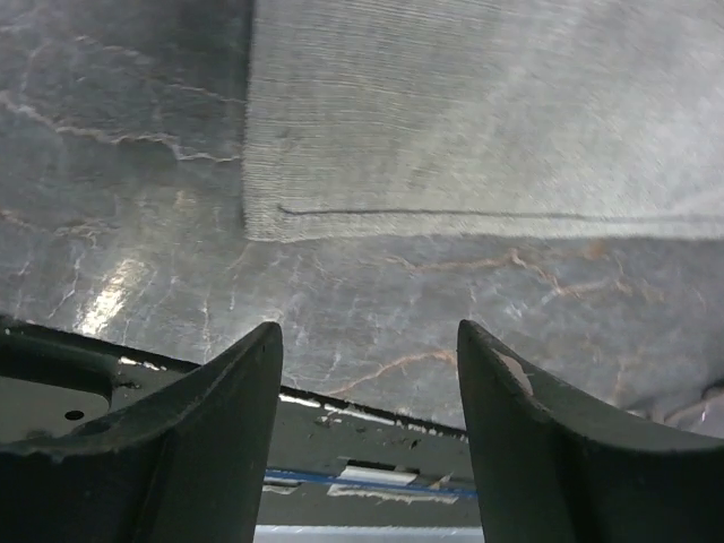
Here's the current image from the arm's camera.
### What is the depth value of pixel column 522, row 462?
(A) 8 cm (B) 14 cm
A

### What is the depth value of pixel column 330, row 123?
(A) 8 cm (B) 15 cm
B

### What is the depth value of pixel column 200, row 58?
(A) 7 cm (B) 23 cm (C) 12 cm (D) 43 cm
C

